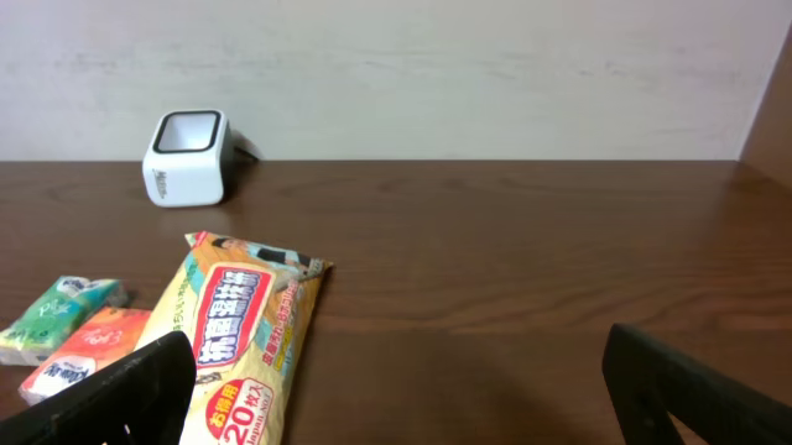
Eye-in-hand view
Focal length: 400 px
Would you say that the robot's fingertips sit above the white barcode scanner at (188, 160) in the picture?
no

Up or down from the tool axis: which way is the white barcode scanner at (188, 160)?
down

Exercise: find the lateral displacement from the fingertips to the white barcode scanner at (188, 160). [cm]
left by 23.7cm

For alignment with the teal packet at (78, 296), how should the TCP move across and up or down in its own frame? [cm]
left by 23.9cm; down by 10.6cm

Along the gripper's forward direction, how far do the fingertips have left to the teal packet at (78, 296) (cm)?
around 17.7cm

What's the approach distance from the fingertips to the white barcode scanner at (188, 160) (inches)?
around 14.7in

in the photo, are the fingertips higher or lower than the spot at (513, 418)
higher

